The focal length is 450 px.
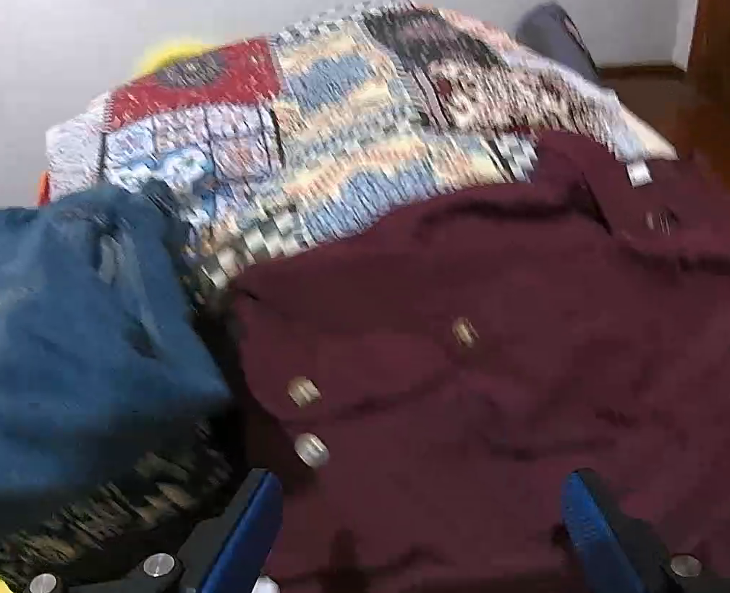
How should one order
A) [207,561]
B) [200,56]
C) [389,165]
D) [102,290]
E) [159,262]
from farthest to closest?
[200,56], [389,165], [159,262], [102,290], [207,561]

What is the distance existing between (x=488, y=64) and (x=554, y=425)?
493 millimetres

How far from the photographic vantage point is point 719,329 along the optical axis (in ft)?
0.67

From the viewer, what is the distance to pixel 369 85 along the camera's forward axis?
1.650ft

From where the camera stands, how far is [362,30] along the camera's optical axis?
23.56 inches

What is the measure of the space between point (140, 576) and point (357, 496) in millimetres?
140

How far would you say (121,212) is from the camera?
0.661ft

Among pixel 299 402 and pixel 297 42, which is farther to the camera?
pixel 297 42

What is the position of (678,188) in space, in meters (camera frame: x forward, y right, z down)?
(0.302, 0.259, -0.103)

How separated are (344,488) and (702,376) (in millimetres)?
201

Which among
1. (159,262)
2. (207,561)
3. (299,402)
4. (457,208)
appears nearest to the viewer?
(207,561)

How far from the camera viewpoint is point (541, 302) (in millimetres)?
199

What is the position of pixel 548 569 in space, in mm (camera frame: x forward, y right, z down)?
(140, 70, 107)

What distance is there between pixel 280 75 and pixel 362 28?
5.90 inches

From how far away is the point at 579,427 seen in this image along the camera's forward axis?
0.610 feet

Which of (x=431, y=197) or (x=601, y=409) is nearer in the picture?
(x=601, y=409)

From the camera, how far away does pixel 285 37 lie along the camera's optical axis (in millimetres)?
635

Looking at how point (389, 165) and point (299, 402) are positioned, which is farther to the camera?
point (389, 165)

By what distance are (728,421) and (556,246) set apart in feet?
0.47

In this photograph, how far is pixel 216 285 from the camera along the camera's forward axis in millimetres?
356

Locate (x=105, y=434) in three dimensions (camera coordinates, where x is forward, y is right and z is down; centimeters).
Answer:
(11.5, -8.1, 3.8)

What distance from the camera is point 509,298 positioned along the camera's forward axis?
210 mm

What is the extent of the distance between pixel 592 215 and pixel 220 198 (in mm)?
374
